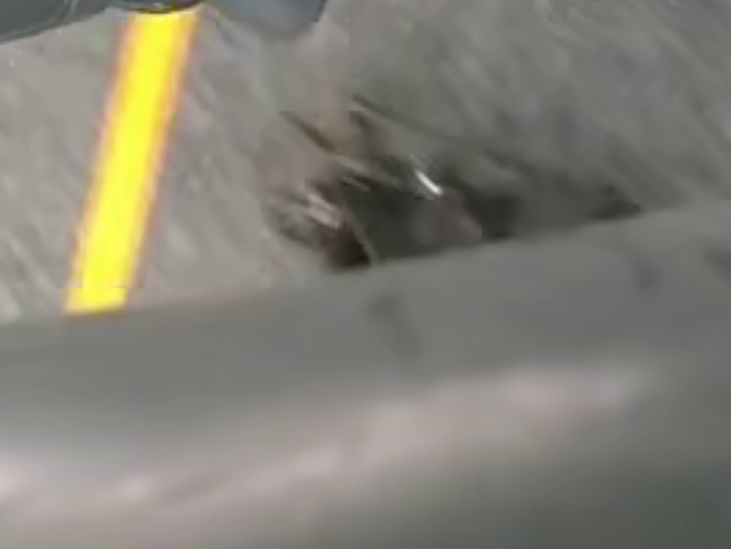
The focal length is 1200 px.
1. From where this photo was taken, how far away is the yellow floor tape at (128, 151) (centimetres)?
Its depth is about 49.3 centimeters.
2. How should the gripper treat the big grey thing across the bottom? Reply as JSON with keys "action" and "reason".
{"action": "Hold still and get a clearer view before touching it", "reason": "It is blurred and only partly in view, so its shape and grip points are unclear"}
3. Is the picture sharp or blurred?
Mostly blurred
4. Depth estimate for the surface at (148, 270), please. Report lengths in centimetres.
The depth is 50.5 centimeters.
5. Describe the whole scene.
A blurry view shows a streaky grey surface with a bright yellow strip running down the left side. A large, smooth grey shape fills the bottom, with a dark, cluttered patch with shiny glints just above it. Part of a dark grey object shows at the top left edge.
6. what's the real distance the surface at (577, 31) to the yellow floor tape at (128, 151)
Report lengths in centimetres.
Roughly 19.8 centimeters.
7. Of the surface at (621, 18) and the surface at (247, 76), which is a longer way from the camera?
The surface at (247, 76) is more distant.
